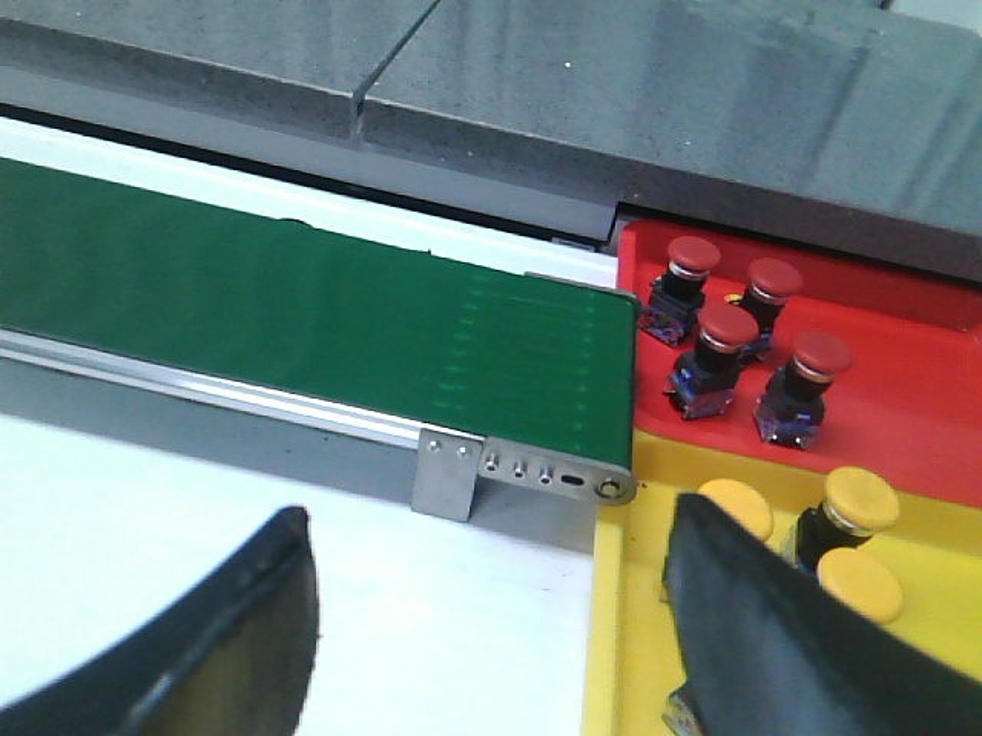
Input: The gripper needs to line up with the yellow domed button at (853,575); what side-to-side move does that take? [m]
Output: Right 0.162 m.
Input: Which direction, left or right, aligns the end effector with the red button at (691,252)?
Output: Right.
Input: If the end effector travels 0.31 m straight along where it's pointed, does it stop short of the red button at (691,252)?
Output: Yes.
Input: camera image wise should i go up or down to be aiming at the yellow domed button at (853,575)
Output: Down.
